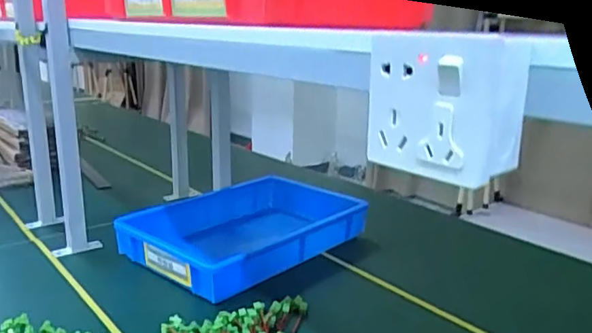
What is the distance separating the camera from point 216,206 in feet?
3.81

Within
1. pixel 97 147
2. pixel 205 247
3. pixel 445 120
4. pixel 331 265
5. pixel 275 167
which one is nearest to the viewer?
pixel 445 120

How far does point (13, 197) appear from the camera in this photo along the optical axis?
130.6 centimetres

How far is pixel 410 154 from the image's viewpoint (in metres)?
0.34

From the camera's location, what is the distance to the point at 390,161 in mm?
352

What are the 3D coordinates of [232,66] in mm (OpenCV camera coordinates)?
(-65, -102, 549)

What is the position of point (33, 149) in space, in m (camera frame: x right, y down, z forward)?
(-0.494, -0.031, 1.018)

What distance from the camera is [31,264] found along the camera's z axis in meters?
0.97

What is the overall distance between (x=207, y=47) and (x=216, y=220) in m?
0.66

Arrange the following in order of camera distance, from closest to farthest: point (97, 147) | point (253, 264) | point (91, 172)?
point (253, 264) < point (91, 172) < point (97, 147)

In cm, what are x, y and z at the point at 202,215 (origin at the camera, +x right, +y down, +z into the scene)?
(-19.5, 10.2, 112.9)

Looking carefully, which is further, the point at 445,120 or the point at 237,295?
the point at 237,295

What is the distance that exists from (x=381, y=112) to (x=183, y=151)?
1.79 metres

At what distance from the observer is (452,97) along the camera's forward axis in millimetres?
308

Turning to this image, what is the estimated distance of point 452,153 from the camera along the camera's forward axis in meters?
0.31

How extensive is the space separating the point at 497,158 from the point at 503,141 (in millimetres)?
10

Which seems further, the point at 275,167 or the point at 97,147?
the point at 275,167

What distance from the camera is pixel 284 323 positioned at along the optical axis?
800 mm

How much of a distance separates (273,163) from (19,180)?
1110 mm

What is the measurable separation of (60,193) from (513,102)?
0.93m

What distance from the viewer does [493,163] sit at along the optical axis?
0.32 metres

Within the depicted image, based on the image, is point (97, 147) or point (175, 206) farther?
point (97, 147)

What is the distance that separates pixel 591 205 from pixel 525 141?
0.44 meters
